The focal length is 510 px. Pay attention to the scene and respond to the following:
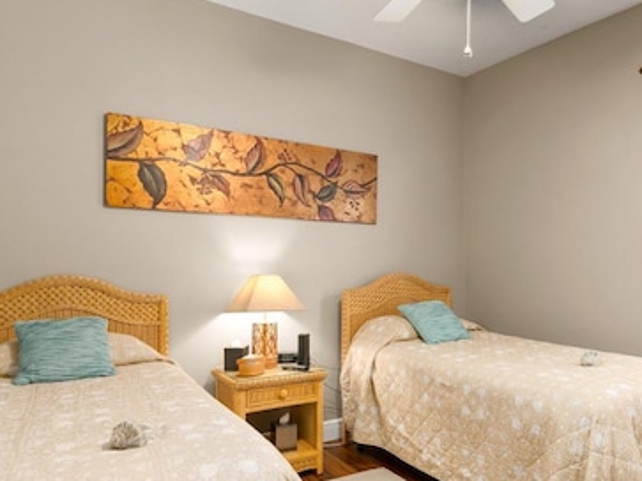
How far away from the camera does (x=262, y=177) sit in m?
3.35

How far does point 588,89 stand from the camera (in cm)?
318

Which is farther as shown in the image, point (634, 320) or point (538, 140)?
point (538, 140)

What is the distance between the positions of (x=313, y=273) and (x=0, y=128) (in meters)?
1.86

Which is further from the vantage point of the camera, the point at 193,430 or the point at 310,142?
the point at 310,142

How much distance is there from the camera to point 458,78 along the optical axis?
4.20m

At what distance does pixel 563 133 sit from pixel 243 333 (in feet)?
8.19

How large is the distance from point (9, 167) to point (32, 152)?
0.12m

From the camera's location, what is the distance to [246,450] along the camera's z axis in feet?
4.79

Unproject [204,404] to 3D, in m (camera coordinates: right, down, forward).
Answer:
(-0.41, 0.60, 1.92)

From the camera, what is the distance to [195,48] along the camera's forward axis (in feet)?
10.5

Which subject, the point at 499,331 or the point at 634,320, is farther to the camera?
the point at 499,331

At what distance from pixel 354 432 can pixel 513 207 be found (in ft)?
6.47

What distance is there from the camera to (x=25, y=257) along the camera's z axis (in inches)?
110

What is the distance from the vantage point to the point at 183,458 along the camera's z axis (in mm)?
1404

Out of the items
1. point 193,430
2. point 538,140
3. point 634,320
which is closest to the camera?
point 193,430

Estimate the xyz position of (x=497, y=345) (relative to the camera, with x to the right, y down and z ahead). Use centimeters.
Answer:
(109, 64, 301)

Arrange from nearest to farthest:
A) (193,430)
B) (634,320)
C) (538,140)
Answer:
(193,430), (634,320), (538,140)

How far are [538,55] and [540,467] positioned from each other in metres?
2.82

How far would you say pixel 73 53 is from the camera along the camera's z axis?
115 inches

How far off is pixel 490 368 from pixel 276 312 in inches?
55.3

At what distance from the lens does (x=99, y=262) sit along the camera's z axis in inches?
116

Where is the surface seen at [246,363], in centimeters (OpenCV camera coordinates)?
(-39, 68, 290)
